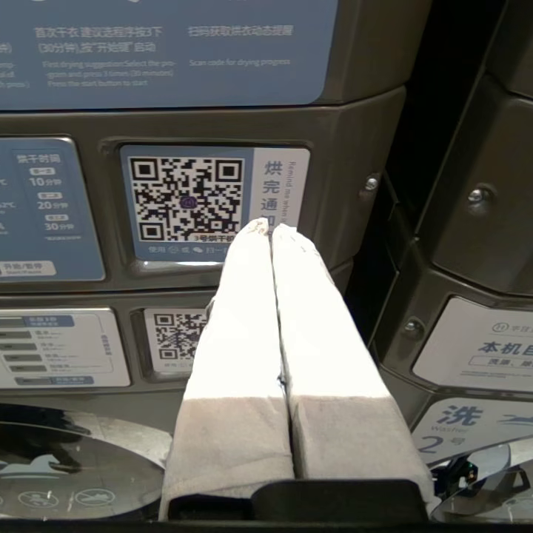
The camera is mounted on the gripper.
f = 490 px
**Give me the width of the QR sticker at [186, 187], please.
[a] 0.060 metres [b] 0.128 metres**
a

